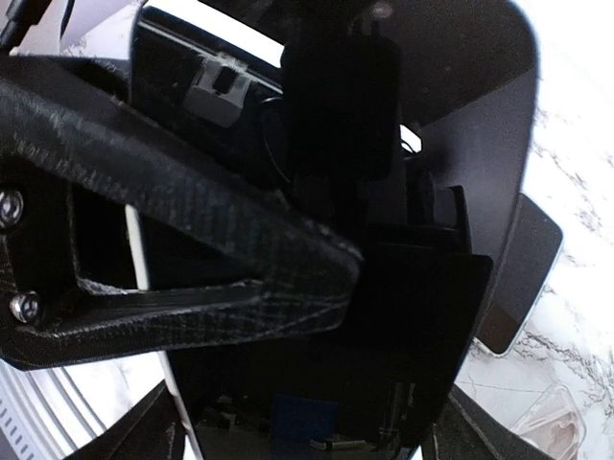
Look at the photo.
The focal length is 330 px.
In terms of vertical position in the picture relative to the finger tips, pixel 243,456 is further down.
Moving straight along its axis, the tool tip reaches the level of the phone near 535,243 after 15.6 centimeters.
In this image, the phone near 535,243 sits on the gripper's right.
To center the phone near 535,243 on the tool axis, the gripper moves 21.7 centimeters right and 3.5 centimeters down.
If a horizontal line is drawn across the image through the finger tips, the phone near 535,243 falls above it.
